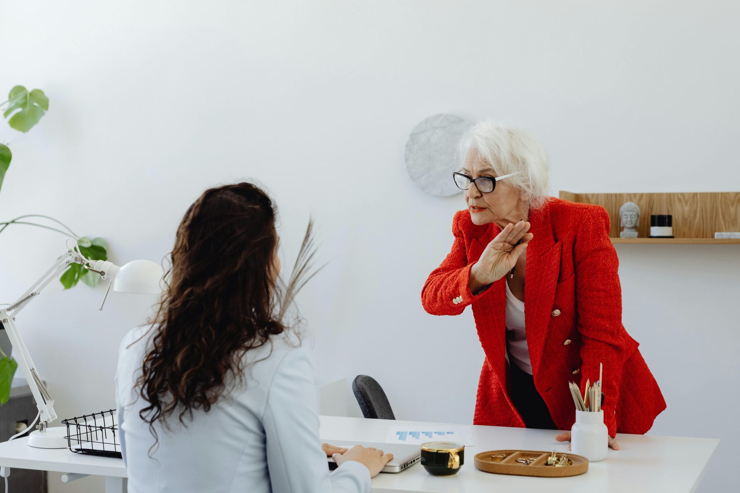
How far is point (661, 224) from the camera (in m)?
2.836
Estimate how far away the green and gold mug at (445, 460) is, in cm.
148.6
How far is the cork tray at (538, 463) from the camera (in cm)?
151.7
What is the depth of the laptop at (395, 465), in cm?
162.2
